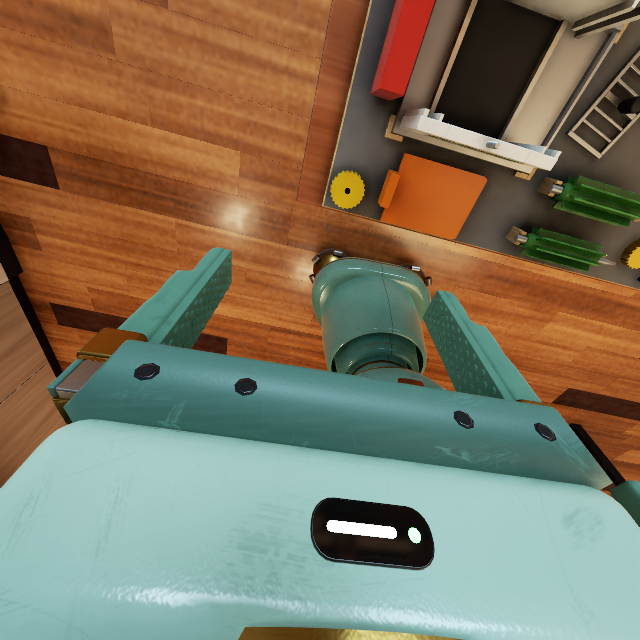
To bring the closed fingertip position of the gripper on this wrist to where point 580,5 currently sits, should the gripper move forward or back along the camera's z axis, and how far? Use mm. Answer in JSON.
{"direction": "forward", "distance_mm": 102}

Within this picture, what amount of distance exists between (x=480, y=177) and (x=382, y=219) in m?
0.14

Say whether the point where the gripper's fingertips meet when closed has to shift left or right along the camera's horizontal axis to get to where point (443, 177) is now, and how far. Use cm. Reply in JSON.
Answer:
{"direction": "right", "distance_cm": 16.2}

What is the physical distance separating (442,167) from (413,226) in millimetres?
82

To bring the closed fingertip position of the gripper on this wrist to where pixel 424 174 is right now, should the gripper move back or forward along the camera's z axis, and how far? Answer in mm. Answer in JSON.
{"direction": "forward", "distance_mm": 223}

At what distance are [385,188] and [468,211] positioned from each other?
0.439 feet

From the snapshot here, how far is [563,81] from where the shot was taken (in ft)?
1.04

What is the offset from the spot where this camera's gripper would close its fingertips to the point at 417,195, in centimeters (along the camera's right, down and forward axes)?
(13.1, -15.9, 23.9)

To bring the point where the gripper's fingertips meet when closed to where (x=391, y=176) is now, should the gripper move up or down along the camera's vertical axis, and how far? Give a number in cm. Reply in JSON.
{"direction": "up", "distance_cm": 16.9}

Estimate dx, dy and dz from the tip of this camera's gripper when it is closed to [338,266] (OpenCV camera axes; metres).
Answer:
(0.059, -0.174, 0.836)

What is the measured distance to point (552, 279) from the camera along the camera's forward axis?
4.087ft

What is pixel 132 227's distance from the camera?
3.840 ft

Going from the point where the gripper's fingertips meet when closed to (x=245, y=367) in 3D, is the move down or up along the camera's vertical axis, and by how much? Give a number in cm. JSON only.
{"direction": "down", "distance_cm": 3.0}

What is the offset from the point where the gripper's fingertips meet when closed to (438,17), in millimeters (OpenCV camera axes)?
(118, -301, 138)

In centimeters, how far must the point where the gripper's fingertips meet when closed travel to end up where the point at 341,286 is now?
85.1

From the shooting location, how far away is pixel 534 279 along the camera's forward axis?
1.25m

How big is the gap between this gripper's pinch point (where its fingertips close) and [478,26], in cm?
36.0

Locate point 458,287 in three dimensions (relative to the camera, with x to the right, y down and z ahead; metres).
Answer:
(0.650, -0.153, 1.286)

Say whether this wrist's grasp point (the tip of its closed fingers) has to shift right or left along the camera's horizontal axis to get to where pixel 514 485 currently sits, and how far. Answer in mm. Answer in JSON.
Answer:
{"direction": "right", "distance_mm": 30}

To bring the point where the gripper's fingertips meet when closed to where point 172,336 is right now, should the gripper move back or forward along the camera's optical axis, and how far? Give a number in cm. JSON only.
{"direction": "back", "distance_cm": 6.2}
